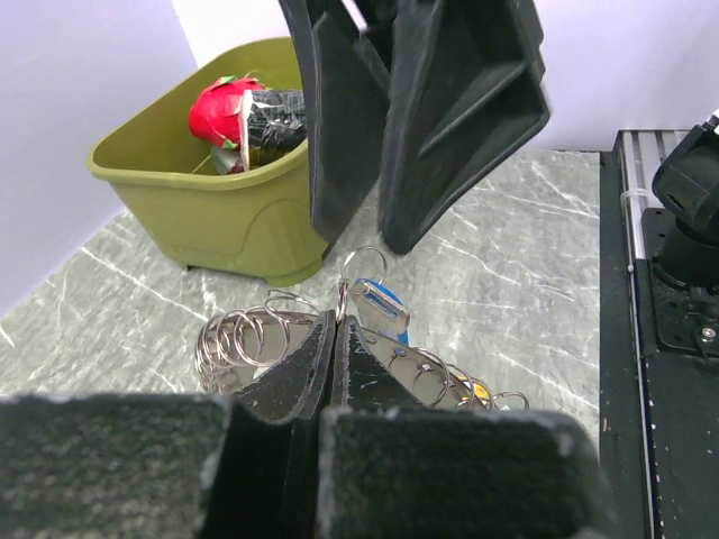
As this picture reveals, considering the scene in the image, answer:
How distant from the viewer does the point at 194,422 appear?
3.2 centimetres

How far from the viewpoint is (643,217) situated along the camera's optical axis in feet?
1.654

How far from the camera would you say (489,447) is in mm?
31

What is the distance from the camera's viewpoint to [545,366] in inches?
15.77

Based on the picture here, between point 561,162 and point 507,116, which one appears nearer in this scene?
point 507,116

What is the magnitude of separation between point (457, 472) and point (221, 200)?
42.0 centimetres

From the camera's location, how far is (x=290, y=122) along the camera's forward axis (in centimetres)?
48.2

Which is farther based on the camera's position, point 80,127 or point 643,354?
point 80,127

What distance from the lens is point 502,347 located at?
0.422 metres

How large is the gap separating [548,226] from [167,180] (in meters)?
0.428

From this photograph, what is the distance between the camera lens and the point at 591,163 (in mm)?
604

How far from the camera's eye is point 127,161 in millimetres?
535

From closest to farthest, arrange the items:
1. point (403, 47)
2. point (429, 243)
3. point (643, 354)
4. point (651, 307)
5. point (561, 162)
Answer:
1. point (403, 47)
2. point (643, 354)
3. point (651, 307)
4. point (429, 243)
5. point (561, 162)

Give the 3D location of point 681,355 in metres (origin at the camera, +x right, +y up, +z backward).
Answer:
(0.285, -0.073, -0.383)

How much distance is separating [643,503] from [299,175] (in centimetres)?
38.9

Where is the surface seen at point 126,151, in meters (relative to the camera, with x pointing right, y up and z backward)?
(-0.283, 0.148, -0.533)

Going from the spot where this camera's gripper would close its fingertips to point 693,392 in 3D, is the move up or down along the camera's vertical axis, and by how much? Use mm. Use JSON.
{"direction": "down", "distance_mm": 81}

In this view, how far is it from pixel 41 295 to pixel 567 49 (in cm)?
79.3

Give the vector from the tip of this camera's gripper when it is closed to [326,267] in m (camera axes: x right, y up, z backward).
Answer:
(-0.033, 0.023, -0.393)

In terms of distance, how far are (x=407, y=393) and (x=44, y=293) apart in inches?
26.78

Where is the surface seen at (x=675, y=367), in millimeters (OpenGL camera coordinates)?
(274, -82, -376)

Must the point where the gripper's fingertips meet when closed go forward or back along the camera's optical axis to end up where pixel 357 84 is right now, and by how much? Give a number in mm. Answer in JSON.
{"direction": "forward", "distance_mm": 36}

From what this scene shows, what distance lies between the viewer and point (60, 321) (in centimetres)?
55.3

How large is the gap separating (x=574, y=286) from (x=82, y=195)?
0.686m

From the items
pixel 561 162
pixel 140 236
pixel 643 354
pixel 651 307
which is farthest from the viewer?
pixel 140 236

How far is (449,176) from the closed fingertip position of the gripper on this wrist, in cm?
6.5

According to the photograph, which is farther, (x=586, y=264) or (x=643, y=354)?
(x=586, y=264)
